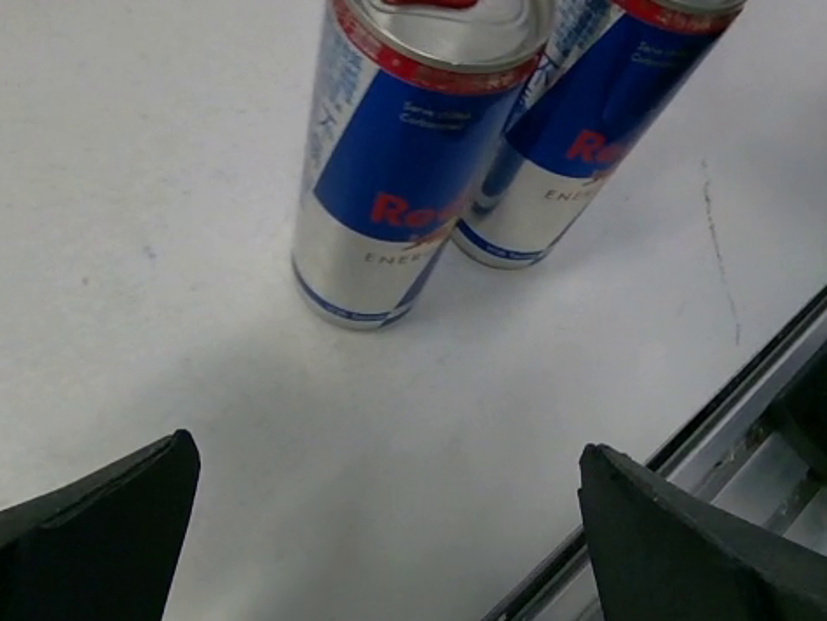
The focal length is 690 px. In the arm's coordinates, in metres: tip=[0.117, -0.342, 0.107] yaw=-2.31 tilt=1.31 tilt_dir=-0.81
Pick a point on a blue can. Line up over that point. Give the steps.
Blue can: pixel (642, 16)
Going straight down, the gripper lands at: (323, 534)
Error right in the picture ≈ 0.055 m
Error up in the picture ≈ 0.110 m
Picture right, in the arm's axes = (cos(yaw), sin(yaw)) = (cos(-2.31), sin(-2.31)) = (-0.674, -0.739)
Picture up, in the arm's axes = (-sin(yaw), cos(yaw)) = (0.739, -0.674)
Move = error right × picture right + error up × picture up = 0.055 × (-0.674, -0.739) + 0.110 × (0.739, -0.674) = (0.044, -0.115) m
New position = tip + move = (0.117, -0.342) + (0.044, -0.115) = (0.161, -0.457) m
Length of the move = √(0.044² + (-0.115)²) = 0.123 m
Lined up to begin with (within 0.02 m)? 0.123 ≥ 0.02, so no
